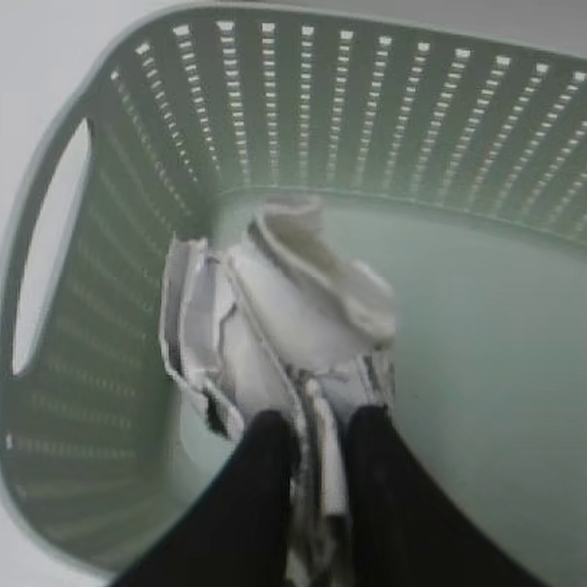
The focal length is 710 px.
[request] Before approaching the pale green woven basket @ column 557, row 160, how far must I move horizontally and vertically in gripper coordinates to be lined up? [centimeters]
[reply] Move 8 centimeters right and 3 centimeters up.
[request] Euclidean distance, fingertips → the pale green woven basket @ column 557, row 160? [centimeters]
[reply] Around 14 centimeters, I'd say.
